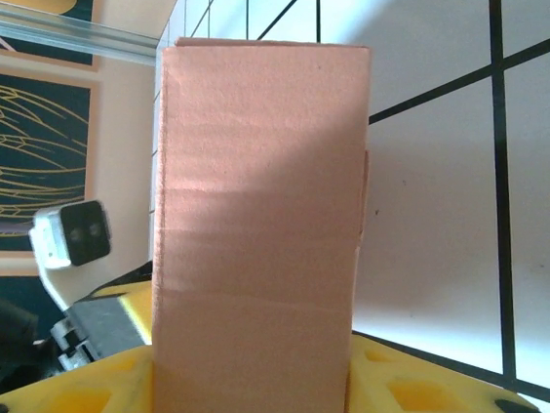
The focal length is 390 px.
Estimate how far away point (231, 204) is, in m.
0.08
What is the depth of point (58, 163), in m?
0.69
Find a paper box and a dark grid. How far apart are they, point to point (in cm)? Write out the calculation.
Paper box: at (264, 120), depth ~ 7.5 cm
Dark grid: at (494, 69), depth ~ 12.6 cm
Difference in the image plane ~ 8.5 cm
Depth difference = 12.6 - 7.5 = 5.1 cm
Straight-line distance = sqrt(difference in the image plane**2 + depth difference**2) = sqrt(8.5**2 + 5.1**2) = 9.9 cm
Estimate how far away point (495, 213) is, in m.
0.12
